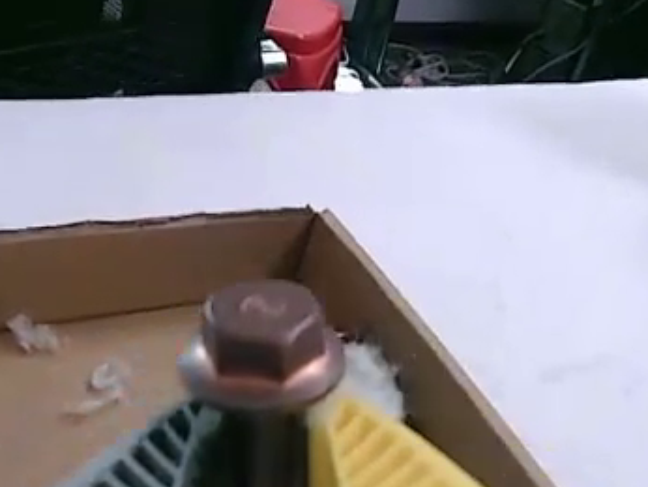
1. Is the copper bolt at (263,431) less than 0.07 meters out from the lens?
No
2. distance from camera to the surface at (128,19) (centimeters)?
About 77.7 centimeters
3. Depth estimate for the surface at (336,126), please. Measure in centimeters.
About 55.2 centimeters
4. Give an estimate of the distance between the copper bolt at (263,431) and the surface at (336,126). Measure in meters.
About 0.446 meters
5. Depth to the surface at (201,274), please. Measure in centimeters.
About 36.3 centimeters
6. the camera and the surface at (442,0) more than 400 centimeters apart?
No
